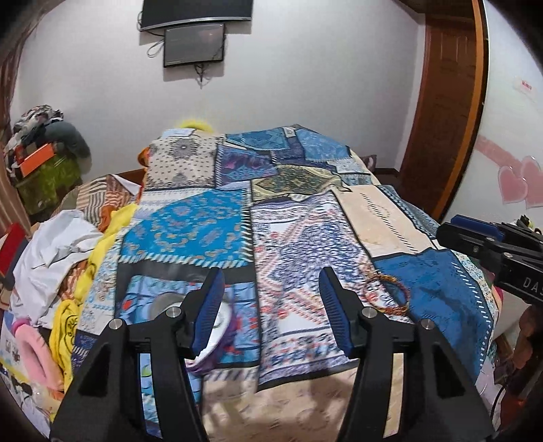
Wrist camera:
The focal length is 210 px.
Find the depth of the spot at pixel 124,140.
Estimated at 116.0cm.
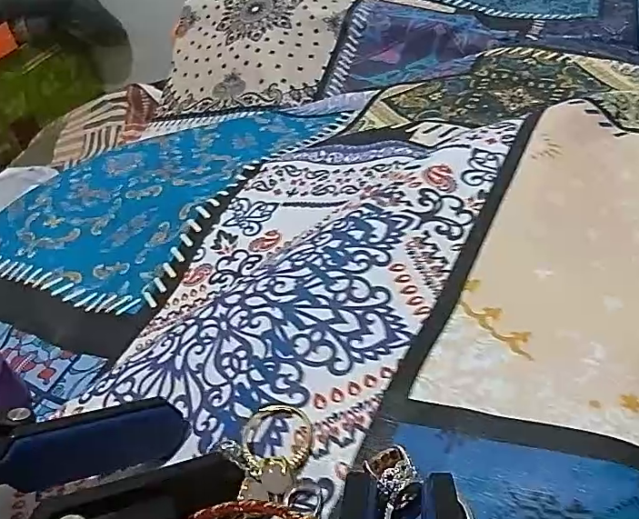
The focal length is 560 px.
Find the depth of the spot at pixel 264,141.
Estimated at 43.1cm.
